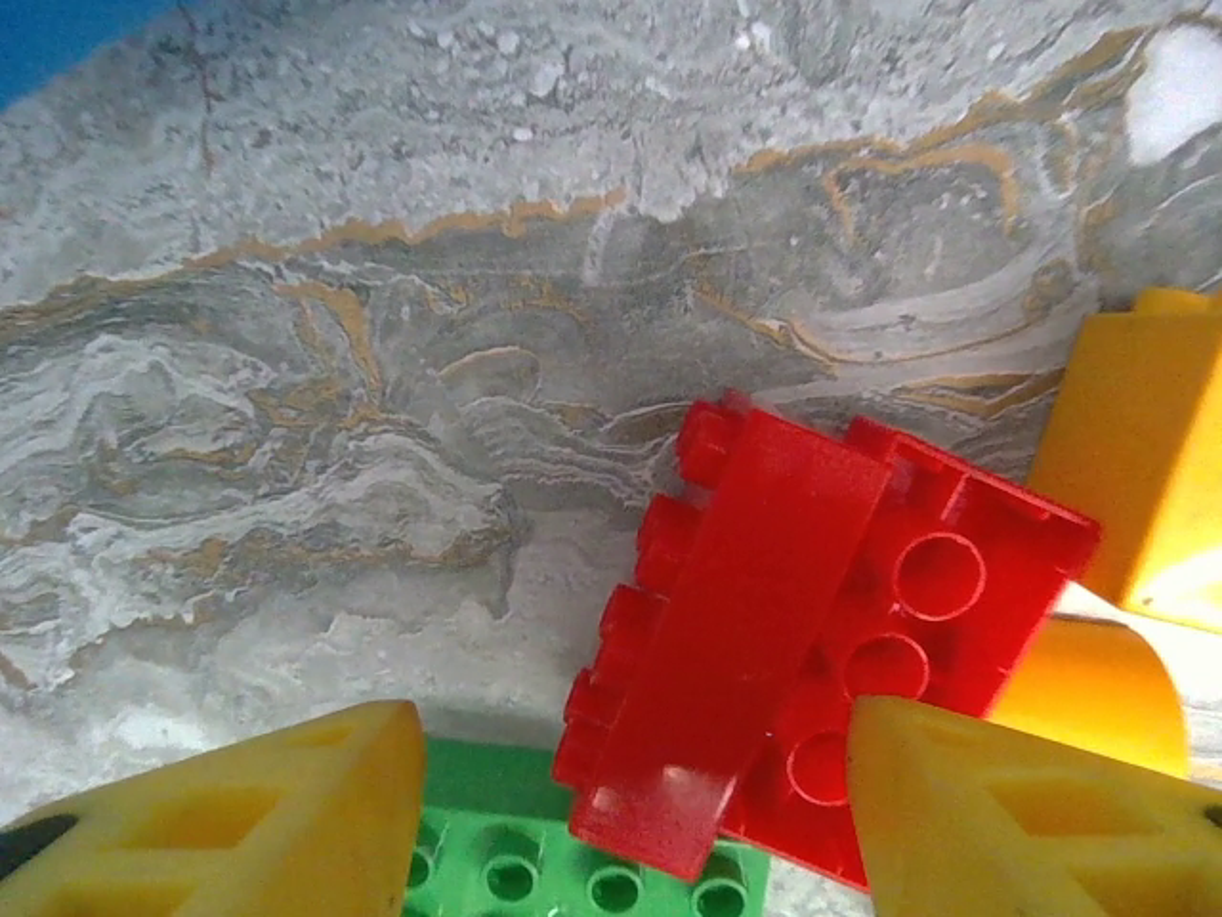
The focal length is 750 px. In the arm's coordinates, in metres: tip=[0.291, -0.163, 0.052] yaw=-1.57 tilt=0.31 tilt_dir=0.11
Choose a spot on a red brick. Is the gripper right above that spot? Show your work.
Red brick: pixel (802, 631)
Where the gripper would land: (632, 718)
Error right in the picture ≈ 0.021 m
Error up in the picture ≈ 0.013 m
Picture right, in the arm's axes = (cos(yaw), sin(yaw)) = (cos(-1.57), sin(-1.57)) = (0.001, -1.000)
Picture up, in the arm's axes = (-sin(yaw), cos(yaw)) = (1.000, 0.001)
Move = error right × picture right + error up × picture up = 0.021 × (0.001, -1.000) + 0.013 × (1.000, 0.001) = (0.013, -0.021) m
Target = tip + move = (0.291, -0.163) + (0.013, -0.021) = (0.304, -0.184) m
Length of the move = √(0.013² + (-0.021)²) = 0.025 m
Lined up (within 0.02 m)? 0.025 ≥ 0.02, so no
